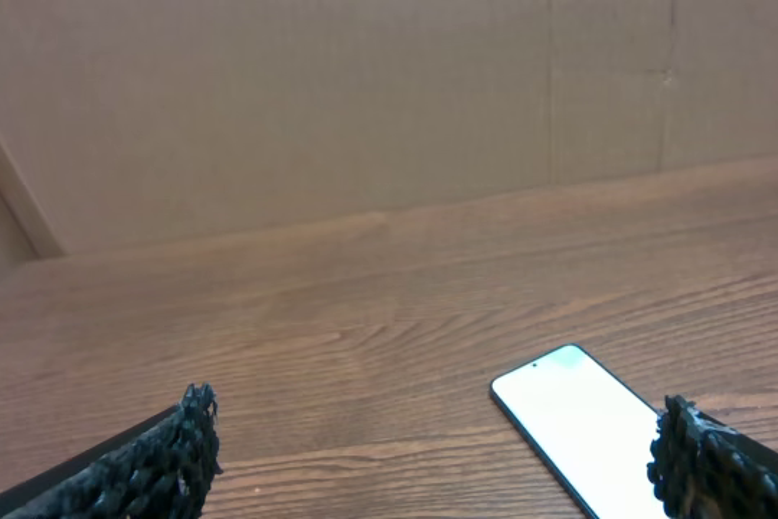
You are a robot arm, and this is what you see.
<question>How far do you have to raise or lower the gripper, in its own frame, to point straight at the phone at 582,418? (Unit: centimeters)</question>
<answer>down by 14.0</answer>
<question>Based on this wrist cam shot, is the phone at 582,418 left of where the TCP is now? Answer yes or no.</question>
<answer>No.</answer>
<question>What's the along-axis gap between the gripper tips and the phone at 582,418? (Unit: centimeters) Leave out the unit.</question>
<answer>14.3</answer>
